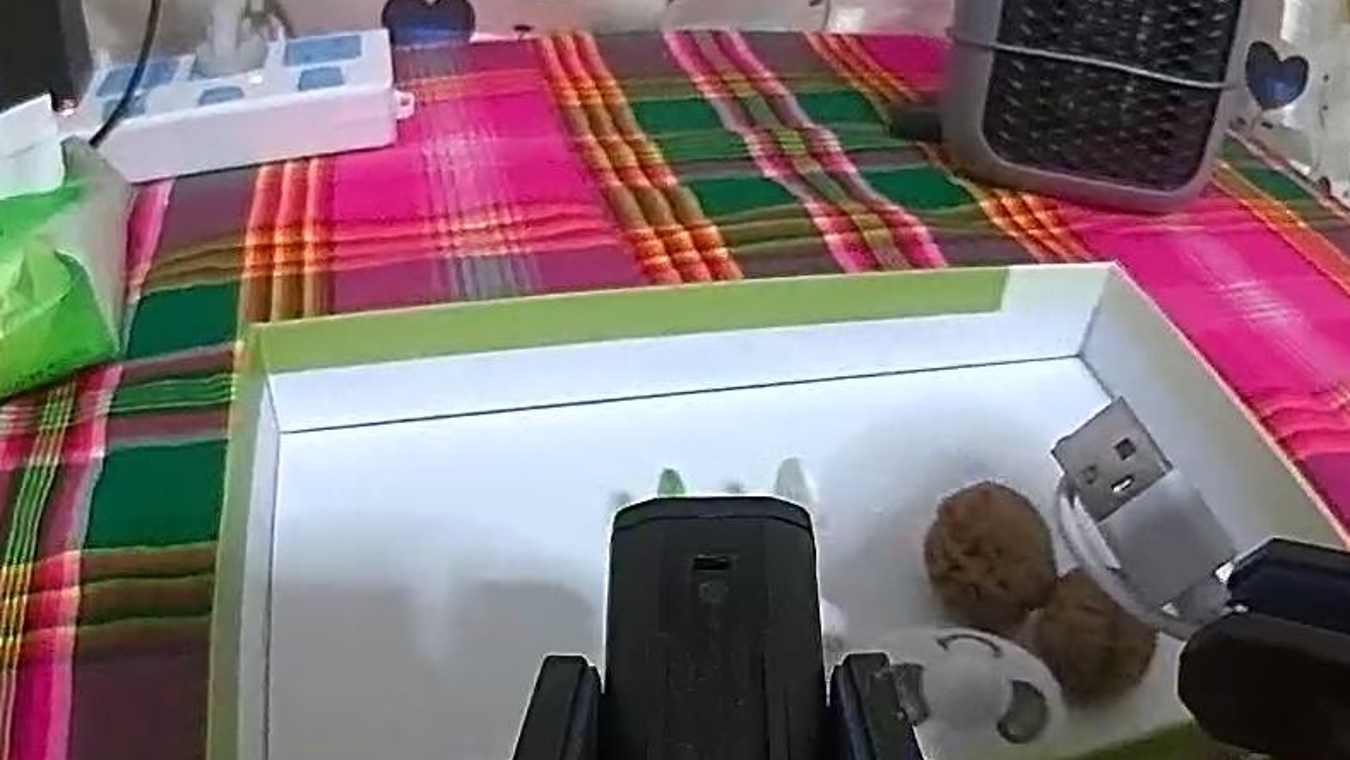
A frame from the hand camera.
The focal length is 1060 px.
<question>With view-space z negative in front of the camera, would the grey heater or the brown lumpy ball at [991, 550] have a z of greater magnitude? Answer the grey heater or the brown lumpy ball.</question>
<answer>the grey heater</answer>
<question>A gripper starting at the camera moves straight at a fixed speed. Which of the grey heater or the brown lumpy ball takes more time to reach?</question>
<answer>the grey heater</answer>
<question>When a scanner sweeps this picture from top to bottom, does it reach the grey heater later than the brown lumpy ball?</question>
<answer>no</answer>
